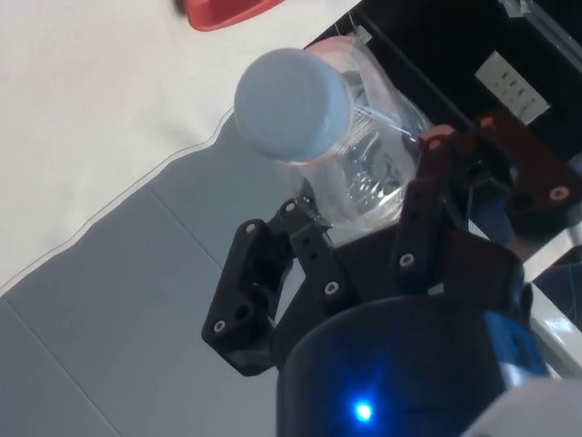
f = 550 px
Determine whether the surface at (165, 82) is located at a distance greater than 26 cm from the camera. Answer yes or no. yes
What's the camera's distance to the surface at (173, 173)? 123.9 cm
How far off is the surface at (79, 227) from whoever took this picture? 64.6 cm
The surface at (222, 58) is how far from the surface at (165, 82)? 7.9 cm
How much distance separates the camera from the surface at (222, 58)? 57.4 cm
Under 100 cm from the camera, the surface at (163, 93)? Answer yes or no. yes
